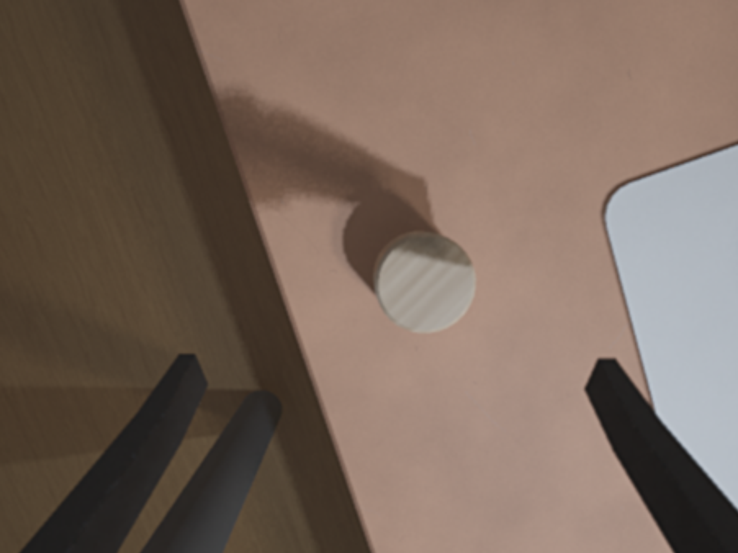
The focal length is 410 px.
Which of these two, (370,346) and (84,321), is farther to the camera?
(84,321)

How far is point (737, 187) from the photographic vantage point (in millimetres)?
147

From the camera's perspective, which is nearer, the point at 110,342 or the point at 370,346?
the point at 370,346

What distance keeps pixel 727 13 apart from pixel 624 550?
20.9cm

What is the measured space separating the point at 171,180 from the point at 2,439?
2.246 feet

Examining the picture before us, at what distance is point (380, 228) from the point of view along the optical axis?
0.149 metres

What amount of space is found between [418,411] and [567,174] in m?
0.105

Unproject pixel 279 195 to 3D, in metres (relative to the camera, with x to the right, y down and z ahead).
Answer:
(-0.033, -0.029, 0.147)

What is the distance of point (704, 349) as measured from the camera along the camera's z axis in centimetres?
15.5

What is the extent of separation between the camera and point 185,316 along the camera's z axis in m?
0.870

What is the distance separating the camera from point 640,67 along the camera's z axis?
0.144 m

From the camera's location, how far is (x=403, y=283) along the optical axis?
131 mm

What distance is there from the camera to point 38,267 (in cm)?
85.3

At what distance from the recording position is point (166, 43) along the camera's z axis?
0.802 metres

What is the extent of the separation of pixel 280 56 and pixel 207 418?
0.913 m

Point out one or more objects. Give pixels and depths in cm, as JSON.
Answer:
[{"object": "cylinder", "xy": [424, 282], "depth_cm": 13.1}]

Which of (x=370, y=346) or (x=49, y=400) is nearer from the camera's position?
(x=370, y=346)

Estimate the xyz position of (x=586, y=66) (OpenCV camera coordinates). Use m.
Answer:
(0.077, -0.074, 0.143)
